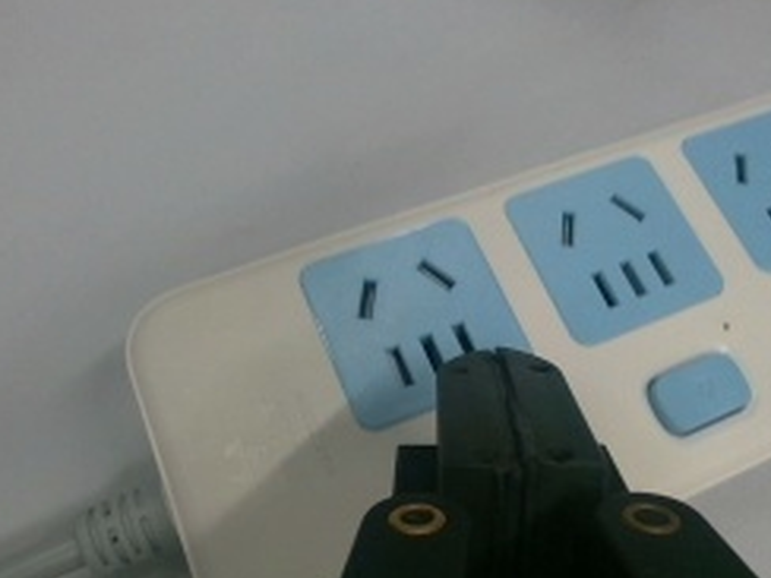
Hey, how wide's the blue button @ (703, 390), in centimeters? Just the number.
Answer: 1.2
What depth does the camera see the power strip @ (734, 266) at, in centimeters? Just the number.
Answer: 13.6
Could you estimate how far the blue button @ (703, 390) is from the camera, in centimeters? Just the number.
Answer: 12.6
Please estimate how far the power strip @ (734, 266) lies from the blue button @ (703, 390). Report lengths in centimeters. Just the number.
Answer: 2.8
